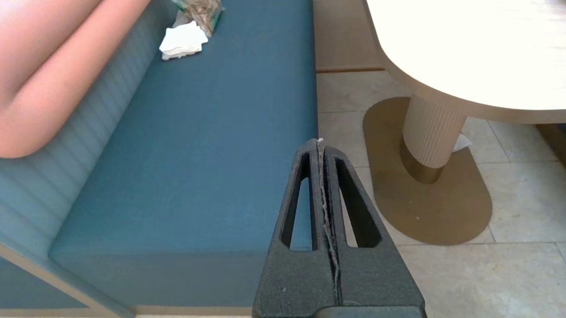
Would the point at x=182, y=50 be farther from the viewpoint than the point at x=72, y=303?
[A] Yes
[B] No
A

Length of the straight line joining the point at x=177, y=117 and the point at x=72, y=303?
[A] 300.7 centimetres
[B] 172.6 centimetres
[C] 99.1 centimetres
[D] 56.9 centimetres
D

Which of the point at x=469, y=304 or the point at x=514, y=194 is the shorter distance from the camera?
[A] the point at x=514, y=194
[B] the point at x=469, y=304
B

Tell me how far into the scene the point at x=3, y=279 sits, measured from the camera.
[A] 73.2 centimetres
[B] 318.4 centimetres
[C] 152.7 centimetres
A

